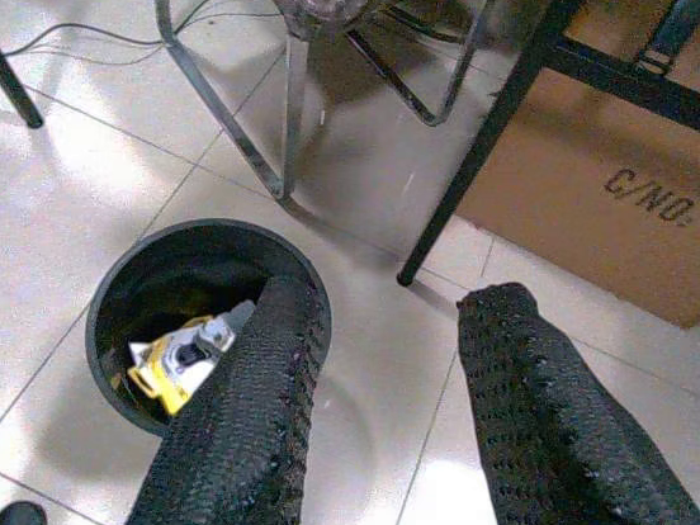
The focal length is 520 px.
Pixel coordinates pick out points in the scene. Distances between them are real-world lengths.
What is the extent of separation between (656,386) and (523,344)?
2.956 ft

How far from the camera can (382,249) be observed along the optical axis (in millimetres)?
866

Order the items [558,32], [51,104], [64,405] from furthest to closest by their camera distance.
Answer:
[51,104] → [64,405] → [558,32]

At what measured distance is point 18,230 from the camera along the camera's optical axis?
2.582ft

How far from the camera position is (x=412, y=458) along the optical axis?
0.722 m

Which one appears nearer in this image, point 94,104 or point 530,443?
point 530,443

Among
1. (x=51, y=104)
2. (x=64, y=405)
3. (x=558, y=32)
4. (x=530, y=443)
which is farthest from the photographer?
(x=51, y=104)

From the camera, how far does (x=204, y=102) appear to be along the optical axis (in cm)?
94.1

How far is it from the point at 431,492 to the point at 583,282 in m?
0.447

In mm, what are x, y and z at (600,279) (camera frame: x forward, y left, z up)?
(881, -430, -30)

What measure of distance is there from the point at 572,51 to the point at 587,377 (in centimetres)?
45.6

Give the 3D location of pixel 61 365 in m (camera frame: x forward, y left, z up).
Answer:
(0.707, 0.395, -0.142)

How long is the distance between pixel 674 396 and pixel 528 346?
91.6cm

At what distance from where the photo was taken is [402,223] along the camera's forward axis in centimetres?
89.1

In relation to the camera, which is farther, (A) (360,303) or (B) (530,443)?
(A) (360,303)

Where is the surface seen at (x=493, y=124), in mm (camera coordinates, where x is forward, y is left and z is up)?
(525, -147, 141)

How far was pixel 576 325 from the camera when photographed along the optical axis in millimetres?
850

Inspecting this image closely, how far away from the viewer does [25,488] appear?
0.633 m

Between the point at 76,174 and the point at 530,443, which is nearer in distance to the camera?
the point at 530,443

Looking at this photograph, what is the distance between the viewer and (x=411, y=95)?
3.309 ft

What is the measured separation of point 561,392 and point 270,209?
0.825m

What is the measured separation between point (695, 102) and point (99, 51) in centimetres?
95.5

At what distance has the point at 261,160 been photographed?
895 mm
